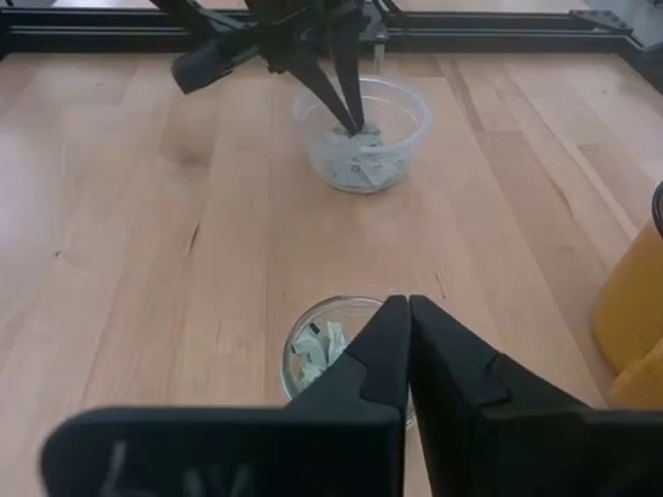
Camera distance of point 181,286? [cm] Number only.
28.7
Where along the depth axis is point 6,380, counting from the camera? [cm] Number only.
24.6
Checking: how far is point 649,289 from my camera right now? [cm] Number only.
21.0
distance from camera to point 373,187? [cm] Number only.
34.1
